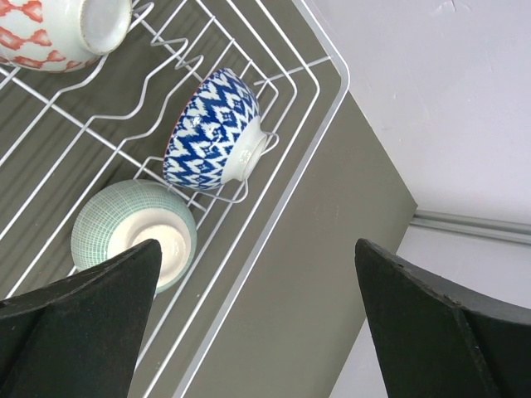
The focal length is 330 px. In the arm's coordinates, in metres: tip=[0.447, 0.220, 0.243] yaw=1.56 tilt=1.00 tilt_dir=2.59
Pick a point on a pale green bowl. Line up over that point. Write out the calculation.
Pale green bowl: at (133, 231)
Spot straight below the gripper: (144, 215)
Error right in the picture ~ -0.010 m
Error up in the picture ~ -0.012 m
Picture right, in the arm's axes = (cos(yaw), sin(yaw)) = (cos(1.56), sin(1.56)) = (0.011, 1.000)
Picture up, in the arm's axes = (-sin(yaw), cos(yaw)) = (-1.000, 0.011)
Move = error right * picture right + error up * picture up = -0.010 * (0.011, 1.000) + (-0.012) * (-1.000, 0.011) = (0.012, -0.010) m
Goal = tip + move = (0.447, 0.220) + (0.012, -0.010) = (0.459, 0.210) m
Length of the move = sqrt(0.012**2 + (-0.010)**2) = 0.016 m
Already lined up (within 0.02 m)? 0.016 < 0.02, so yes
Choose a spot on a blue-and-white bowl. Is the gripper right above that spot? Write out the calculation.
Blue-and-white bowl: at (216, 132)
Spot straight below the gripper: (144, 215)
Error right in the picture ~ 0.039 m
Error up in the picture ~ 0.065 m
Picture right, in the arm's axes = (cos(yaw), sin(yaw)) = (cos(1.56), sin(1.56)) = (0.011, 1.000)
Picture up, in the arm's axes = (-sin(yaw), cos(yaw)) = (-1.000, 0.011)
Move = error right * picture right + error up * picture up = 0.039 * (0.011, 1.000) + 0.065 * (-1.000, 0.011) = (-0.065, 0.040) m
Goal = tip + move = (0.447, 0.220) + (-0.065, 0.040) = (0.382, 0.260) m
Length of the move = sqrt((-0.065)**2 + 0.040**2) = 0.076 m
Lined up (within 0.02 m)? 0.076 >= 0.02, so no
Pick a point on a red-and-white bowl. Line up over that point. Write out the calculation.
Red-and-white bowl: at (57, 25)
Spot straight below the gripper: (144, 215)
Error right in the picture ~ -0.062 m
Error up in the picture ~ 0.119 m
Picture right, in the arm's axes = (cos(yaw), sin(yaw)) = (cos(1.56), sin(1.56)) = (0.011, 1.000)
Picture up, in the arm's axes = (-sin(yaw), cos(yaw)) = (-1.000, 0.011)
Move = error right * picture right + error up * picture up = -0.062 * (0.011, 1.000) + 0.119 * (-1.000, 0.011) = (-0.120, -0.061) m
Goal = tip + move = (0.447, 0.220) + (-0.120, -0.061) = (0.327, 0.159) m
Length of the move = sqrt((-0.120)**2 + (-0.061)**2) = 0.135 m
Already lined up (within 0.02 m)? 0.135 >= 0.02, so no
